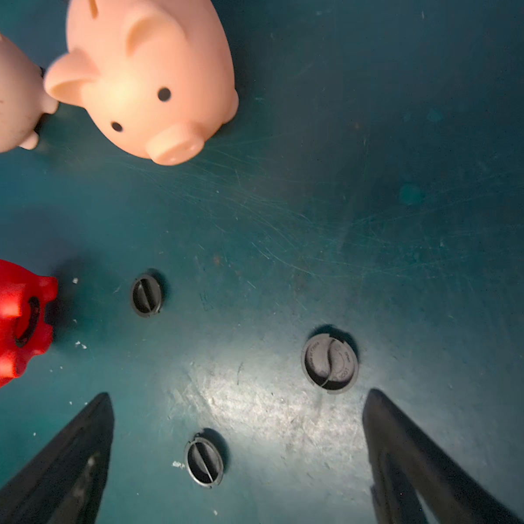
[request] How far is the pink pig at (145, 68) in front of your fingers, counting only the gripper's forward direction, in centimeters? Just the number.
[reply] 11.9
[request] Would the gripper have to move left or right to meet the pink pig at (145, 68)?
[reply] left
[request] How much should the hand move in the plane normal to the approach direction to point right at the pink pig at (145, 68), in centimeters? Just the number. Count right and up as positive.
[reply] (-4.7, 9.8)
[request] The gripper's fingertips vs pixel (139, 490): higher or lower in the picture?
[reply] higher
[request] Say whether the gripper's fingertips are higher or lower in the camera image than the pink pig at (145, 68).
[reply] lower
